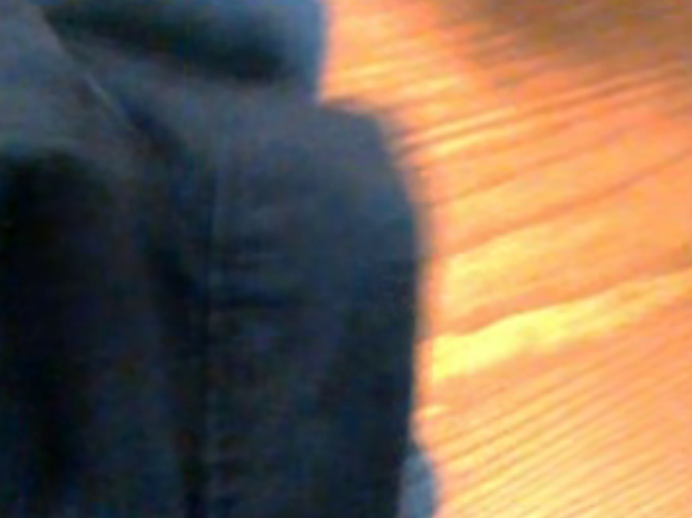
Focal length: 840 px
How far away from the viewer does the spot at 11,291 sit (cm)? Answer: Depth: 21.8 cm.
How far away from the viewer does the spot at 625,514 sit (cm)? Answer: Depth: 28.8 cm.
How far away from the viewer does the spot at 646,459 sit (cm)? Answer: Depth: 29.6 cm.
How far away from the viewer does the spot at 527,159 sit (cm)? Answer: Depth: 30.2 cm.
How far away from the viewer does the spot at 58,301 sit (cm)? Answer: Depth: 22.1 cm.
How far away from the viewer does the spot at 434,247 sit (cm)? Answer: Depth: 27.7 cm.
